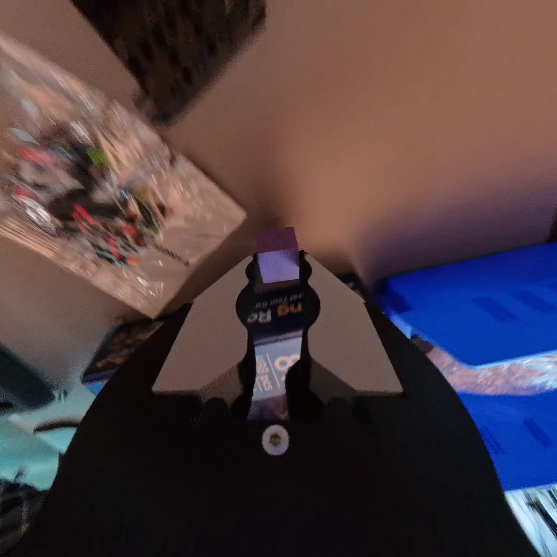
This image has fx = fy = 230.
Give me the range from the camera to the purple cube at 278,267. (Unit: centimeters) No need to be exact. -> Approximately 15 centimeters.
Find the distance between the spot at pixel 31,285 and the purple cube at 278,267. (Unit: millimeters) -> Close to 210 millimeters.
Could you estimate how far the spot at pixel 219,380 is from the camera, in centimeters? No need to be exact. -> 7 centimeters.
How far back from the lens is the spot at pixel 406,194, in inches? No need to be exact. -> 7 inches or so.
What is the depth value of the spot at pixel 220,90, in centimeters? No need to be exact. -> Its depth is about 13 centimeters.
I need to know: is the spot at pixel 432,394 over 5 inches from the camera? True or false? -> False
